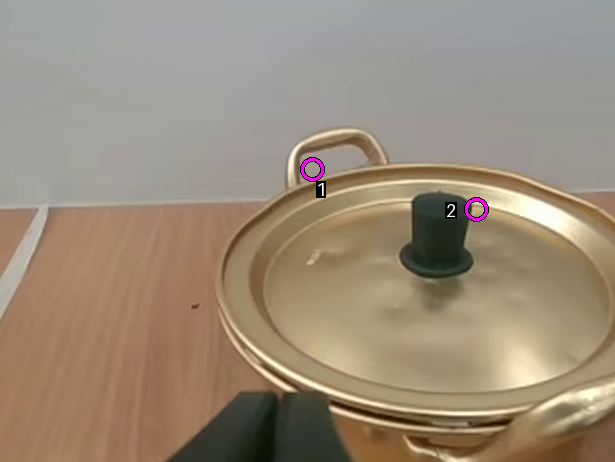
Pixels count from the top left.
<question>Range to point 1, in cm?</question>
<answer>48.9</answer>
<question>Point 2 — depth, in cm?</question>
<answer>33.7</answer>
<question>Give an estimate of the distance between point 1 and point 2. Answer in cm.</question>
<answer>17.2</answer>
